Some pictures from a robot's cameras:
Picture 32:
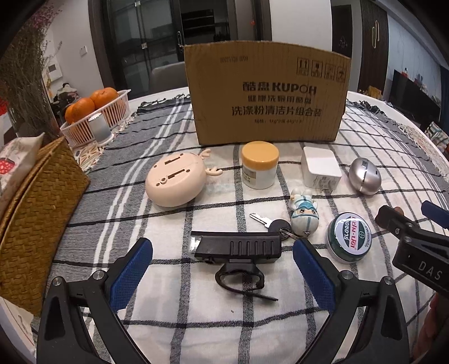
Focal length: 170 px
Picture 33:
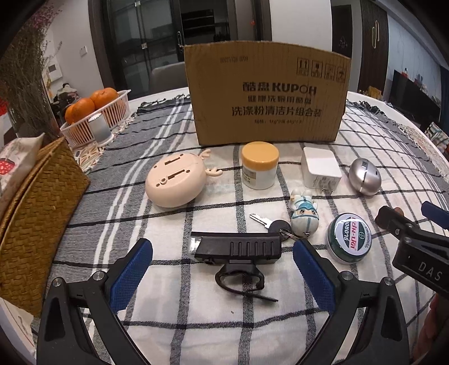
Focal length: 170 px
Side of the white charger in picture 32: right.
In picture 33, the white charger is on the right.
